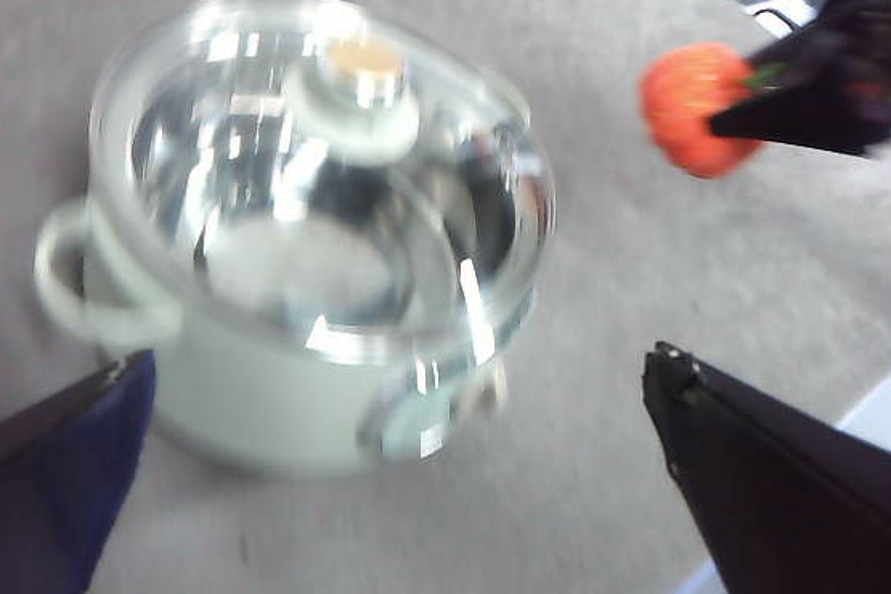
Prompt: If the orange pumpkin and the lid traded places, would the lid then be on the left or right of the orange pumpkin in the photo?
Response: right

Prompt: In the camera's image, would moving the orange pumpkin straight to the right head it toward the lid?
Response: no

